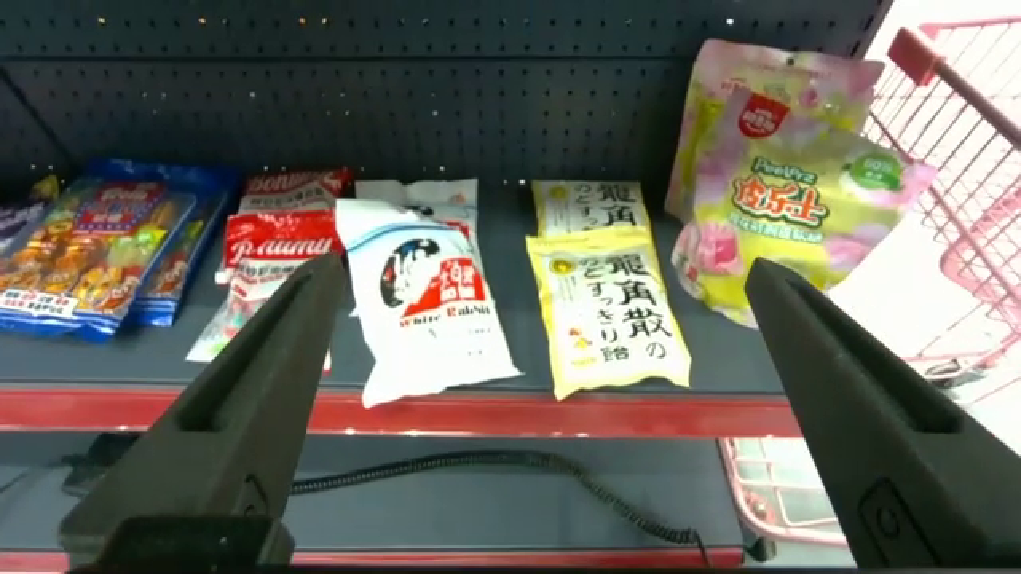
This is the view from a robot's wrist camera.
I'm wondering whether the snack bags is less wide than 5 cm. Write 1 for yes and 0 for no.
0
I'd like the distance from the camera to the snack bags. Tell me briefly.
44.7 cm or so.
